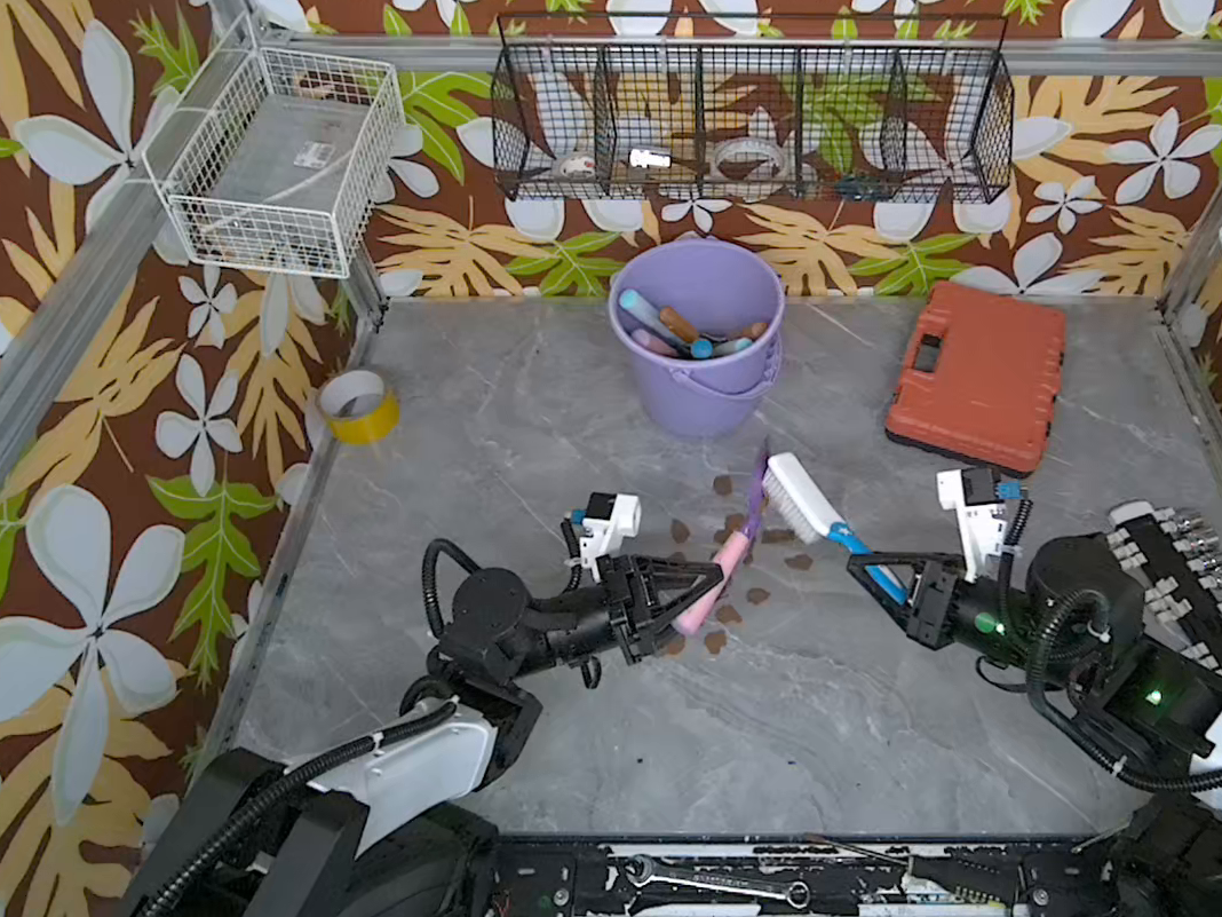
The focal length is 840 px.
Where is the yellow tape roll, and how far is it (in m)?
(357, 406), 1.114 m
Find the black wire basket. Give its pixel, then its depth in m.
(635, 105), 0.984 m
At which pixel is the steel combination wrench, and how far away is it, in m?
(639, 872), 0.773 m
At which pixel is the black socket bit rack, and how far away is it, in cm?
(1177, 551), 96.6 cm
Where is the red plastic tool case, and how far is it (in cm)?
(977, 380), 106.5 cm
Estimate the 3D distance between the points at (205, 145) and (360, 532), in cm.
45.1
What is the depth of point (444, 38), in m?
0.94
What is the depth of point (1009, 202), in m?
1.14
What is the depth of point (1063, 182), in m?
1.10
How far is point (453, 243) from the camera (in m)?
1.19
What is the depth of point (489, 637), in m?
0.62
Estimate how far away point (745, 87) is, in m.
0.96
